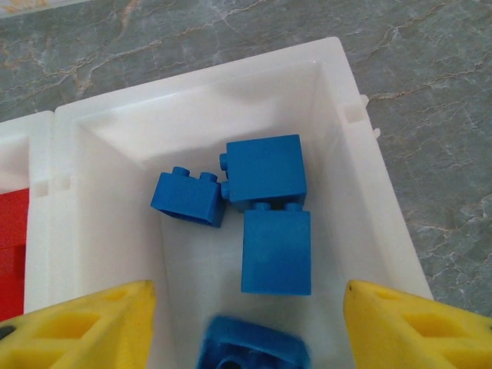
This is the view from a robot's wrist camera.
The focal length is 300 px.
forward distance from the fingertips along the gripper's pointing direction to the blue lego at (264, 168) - 2.8 in
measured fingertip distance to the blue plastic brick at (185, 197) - 2.9 in
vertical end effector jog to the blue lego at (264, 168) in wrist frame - up by 0.5 in
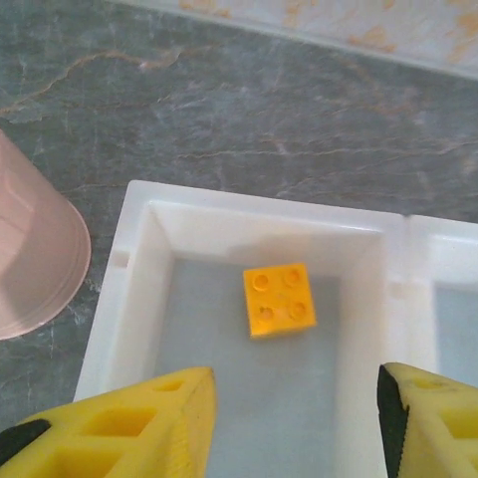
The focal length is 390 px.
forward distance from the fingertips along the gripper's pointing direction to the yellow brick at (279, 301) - 3.5 in
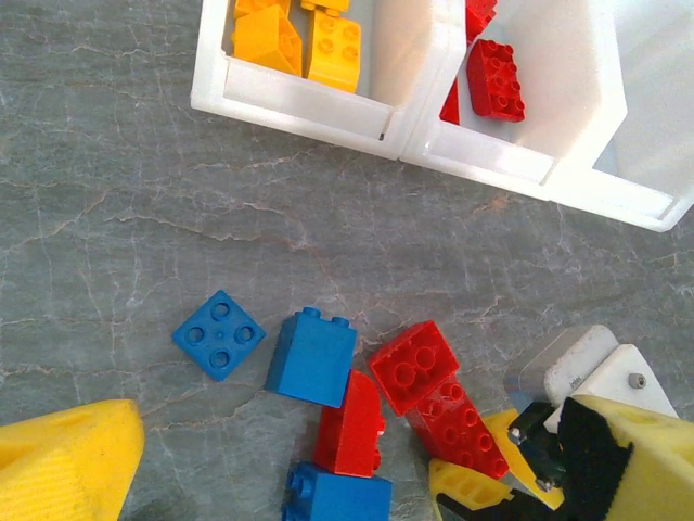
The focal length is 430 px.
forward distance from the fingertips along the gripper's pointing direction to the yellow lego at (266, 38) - 7.9 in
